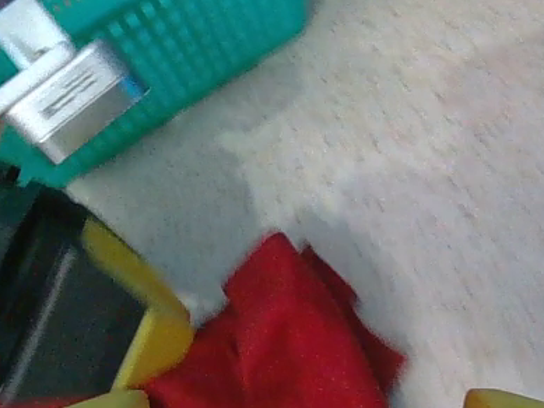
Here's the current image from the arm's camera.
Q1. is the silver-white bracket at (58, 104) closer than 44 cm to the camera
A. No
B. Yes
A1. B

Q2. Would the spot at pixel (111, 4) be farther from the viewpoint than the spot at pixel (416, 46)?
A. No
B. Yes
A2. A

Q3. the spot at pixel (176, 84) further from lens than the spot at pixel (123, 315)
A. No
B. Yes
A3. B

Q4. Straight-line distance, the silver-white bracket at (58, 104) to the spot at pixel (416, 46)?
A. 6.0 cm
B. 12.0 cm
C. 47.4 cm
D. 23.8 cm
A4. D

Q5. Need the closer of the spot at pixel (290, 373) and the spot at pixel (497, 23) to the camera.
A. the spot at pixel (290, 373)
B. the spot at pixel (497, 23)
A5. A

Q6. Tell me the distance from the viewpoint to the spot at pixel (326, 150).
A. 17.2 cm
B. 32.0 cm
A6. B

